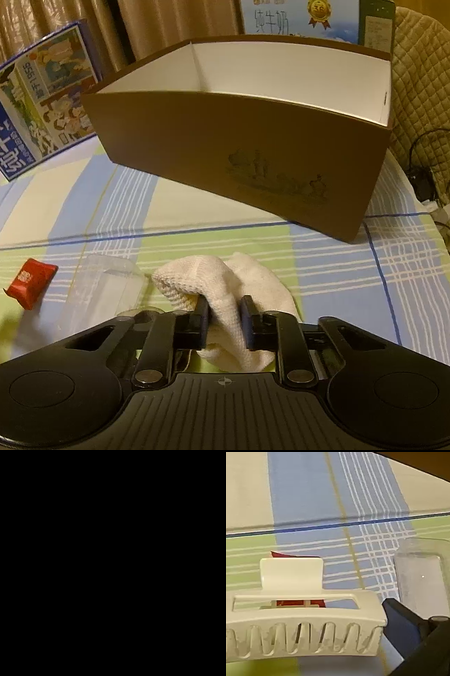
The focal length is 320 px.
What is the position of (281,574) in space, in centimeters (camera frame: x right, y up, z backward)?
(-2.6, -0.5, -14.4)

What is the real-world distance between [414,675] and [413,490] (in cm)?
31.9

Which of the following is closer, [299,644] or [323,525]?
[299,644]

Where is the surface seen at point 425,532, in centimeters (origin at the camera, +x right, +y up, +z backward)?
(9.6, 3.3, -33.8)

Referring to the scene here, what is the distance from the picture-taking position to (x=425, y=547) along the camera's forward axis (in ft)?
1.062

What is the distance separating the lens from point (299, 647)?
5.22 inches

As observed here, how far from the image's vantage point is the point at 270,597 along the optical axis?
137 millimetres

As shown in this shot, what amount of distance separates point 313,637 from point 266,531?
7.47 inches

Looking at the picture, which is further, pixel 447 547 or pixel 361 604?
pixel 447 547

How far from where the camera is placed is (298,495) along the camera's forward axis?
328mm

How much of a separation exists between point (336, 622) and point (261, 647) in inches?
1.30

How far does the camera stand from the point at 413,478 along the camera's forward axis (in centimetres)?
37.3

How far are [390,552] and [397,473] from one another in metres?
0.112

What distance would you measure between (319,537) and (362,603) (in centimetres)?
17.8

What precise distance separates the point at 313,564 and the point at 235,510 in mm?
190

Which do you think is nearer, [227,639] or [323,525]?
[227,639]

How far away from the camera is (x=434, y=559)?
31.8 centimetres

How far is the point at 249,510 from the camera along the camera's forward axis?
307 millimetres

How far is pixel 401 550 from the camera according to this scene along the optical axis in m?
0.317

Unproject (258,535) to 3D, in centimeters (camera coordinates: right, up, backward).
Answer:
(-7.6, 2.7, -29.7)

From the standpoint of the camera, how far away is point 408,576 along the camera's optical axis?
0.304m
